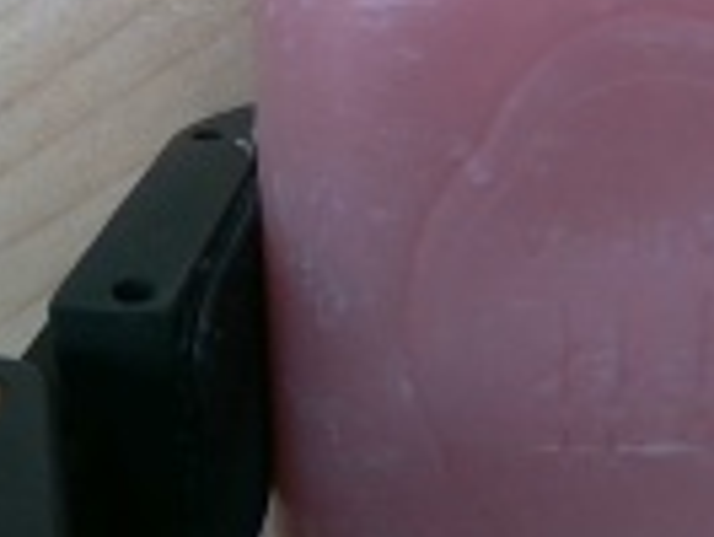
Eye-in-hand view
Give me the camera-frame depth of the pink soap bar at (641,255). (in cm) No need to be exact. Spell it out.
Seven centimetres.
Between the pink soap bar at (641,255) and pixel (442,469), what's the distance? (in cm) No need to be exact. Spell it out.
Two centimetres.
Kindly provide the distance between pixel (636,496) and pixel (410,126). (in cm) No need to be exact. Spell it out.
Three centimetres.
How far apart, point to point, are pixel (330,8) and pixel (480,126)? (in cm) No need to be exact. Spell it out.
One centimetre.
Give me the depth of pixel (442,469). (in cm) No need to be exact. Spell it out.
Seven centimetres.
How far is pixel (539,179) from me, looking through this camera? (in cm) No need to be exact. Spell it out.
Seven centimetres.
